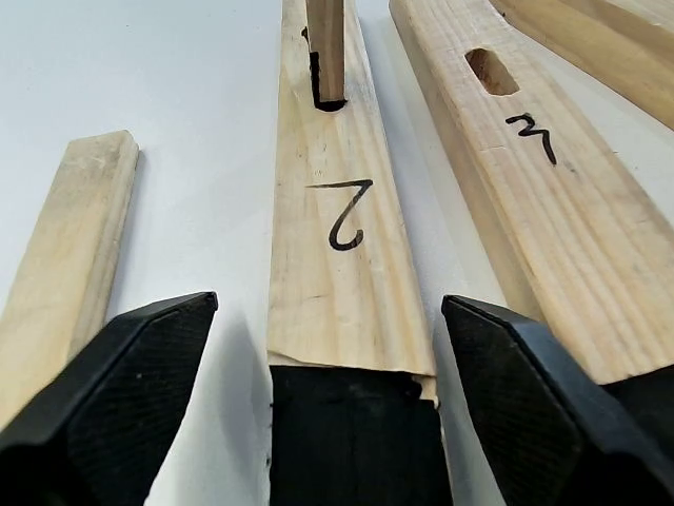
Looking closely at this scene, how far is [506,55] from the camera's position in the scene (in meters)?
0.144

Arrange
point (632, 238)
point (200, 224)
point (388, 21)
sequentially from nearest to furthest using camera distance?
1. point (632, 238)
2. point (200, 224)
3. point (388, 21)

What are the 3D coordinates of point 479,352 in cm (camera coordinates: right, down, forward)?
(3.4, 1.8, 7.7)

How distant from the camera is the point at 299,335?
8.6cm

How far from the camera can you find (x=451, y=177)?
0.136 meters

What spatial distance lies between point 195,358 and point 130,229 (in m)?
0.078

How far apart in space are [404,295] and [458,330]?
0.017 m

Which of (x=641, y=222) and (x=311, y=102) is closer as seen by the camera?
(x=641, y=222)

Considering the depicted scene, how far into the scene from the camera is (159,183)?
141 millimetres

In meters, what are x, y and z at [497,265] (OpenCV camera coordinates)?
(0.055, -0.004, 0.109)

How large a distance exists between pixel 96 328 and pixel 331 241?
0.082m

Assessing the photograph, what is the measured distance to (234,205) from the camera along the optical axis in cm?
13.4

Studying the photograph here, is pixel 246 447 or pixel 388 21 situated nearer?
pixel 246 447

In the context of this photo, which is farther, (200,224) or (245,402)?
(200,224)

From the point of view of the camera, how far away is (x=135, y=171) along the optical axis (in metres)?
0.146

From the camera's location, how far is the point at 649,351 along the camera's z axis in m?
0.076

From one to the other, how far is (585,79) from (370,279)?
0.172 meters

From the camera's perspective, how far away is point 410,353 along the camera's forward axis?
0.082 m

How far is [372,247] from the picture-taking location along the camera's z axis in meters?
0.099

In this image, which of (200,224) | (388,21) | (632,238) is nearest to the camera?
(632,238)

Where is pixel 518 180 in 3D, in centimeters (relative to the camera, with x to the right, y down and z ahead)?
(6.0, -3.1, 10.6)

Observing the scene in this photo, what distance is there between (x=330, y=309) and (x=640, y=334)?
0.078 metres

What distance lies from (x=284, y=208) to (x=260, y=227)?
2.2 cm
